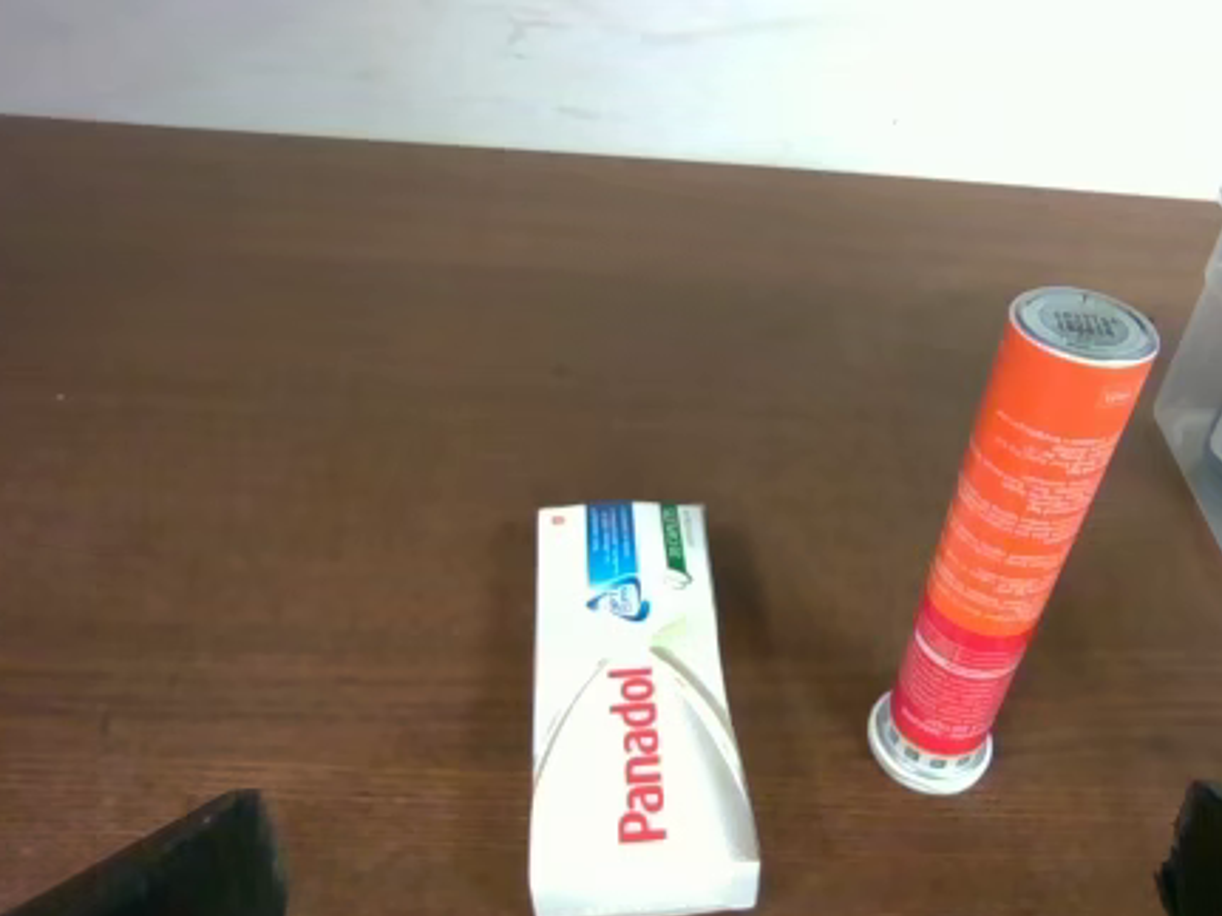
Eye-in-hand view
From this photo, how wide is the orange tube? Reply in plain English.
Answer: Best guess: 2.6 centimeters.
If I'm looking through this camera, how far away is the white Panadol box? Reply in plain English.
Answer: The camera is 22.7 centimeters from the white Panadol box.
Tell me the distance from the viewpoint to the orange tube. Reply in plain English.
Answer: I'd say 18.9 centimeters.
